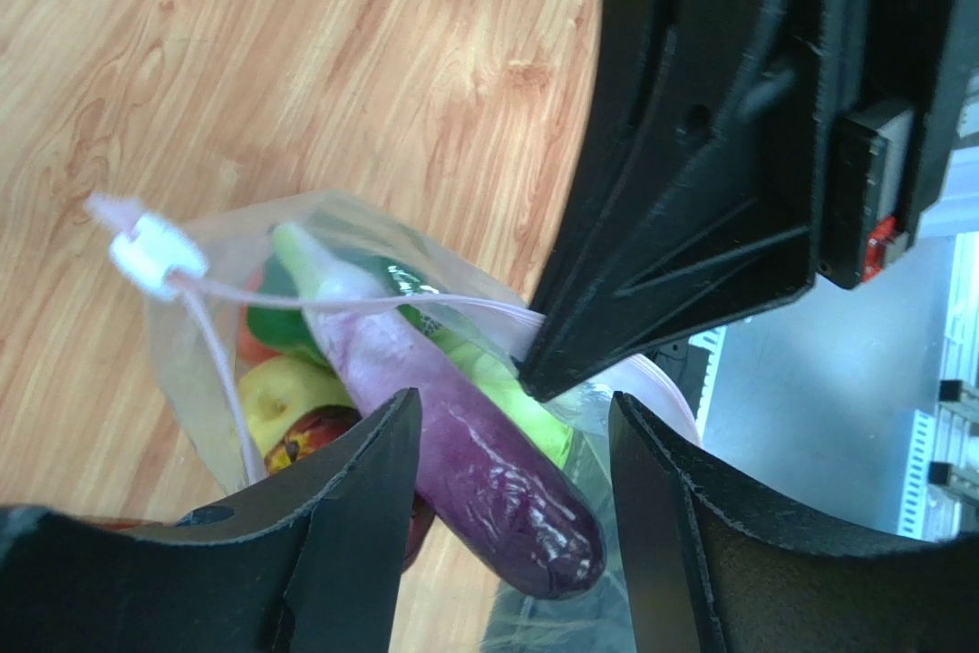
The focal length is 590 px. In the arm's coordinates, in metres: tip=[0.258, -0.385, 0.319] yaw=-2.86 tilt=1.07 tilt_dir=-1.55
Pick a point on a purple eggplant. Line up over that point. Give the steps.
Purple eggplant: at (475, 450)
Where the gripper would land: (473, 407)
Gap right in the picture ~ 0.000 m
Gap up in the picture ~ -0.012 m
Picture right, in the arm's axes = (cos(yaw), sin(yaw)) = (cos(-2.86), sin(-2.86)) = (-0.961, -0.278)
Picture up, in the arm's axes = (-sin(yaw), cos(yaw)) = (0.278, -0.961)
Move = gap right * picture right + gap up * picture up = 0.000 * (-0.961, -0.278) + (-0.012) * (0.278, -0.961) = (-0.003, 0.012) m
Goal = tip + move = (0.258, -0.385) + (-0.003, 0.012) = (0.255, -0.373) m
Length of the move = sqrt((-0.003)**2 + 0.012**2) = 0.012 m
Lined up before the move (within 0.02 m)? 0.012 < 0.02, so yes
